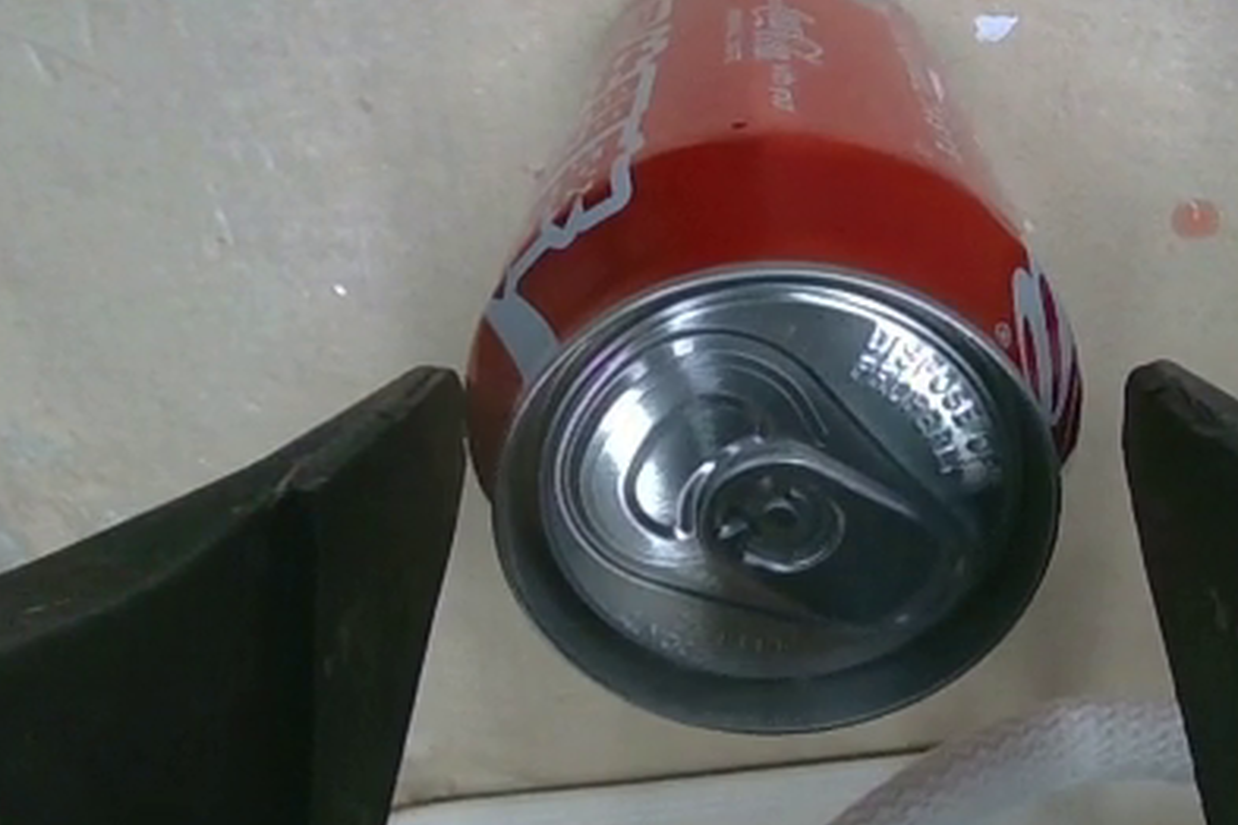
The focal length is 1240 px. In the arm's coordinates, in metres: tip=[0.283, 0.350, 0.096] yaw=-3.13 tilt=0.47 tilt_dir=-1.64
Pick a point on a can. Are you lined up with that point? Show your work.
Can: pixel (776, 379)
Spot straight below the gripper: (792, 383)
Gap right in the picture ≈ -0.002 m
Gap up in the picture ≈ 0.021 m
Picture right, in the arm's axes = (cos(yaw), sin(yaw)) = (cos(-3.13), sin(-3.13)) = (-1.000, -0.012)
Picture up, in the arm's axes = (-sin(yaw), cos(yaw)) = (0.012, -1.000)
Move = gap right · picture right + gap up · picture up = -0.002 · (-1.000, -0.012) + 0.021 · (0.012, -1.000) = (0.002, -0.021) m
Goal = tip + move = (0.283, 0.350) + (0.002, -0.021) = (0.285, 0.329) m
Length of the move = √(0.002² + (-0.021)²) = 0.021 m
Lined up (within 0.02 m)? 0.021 ≥ 0.02, so no
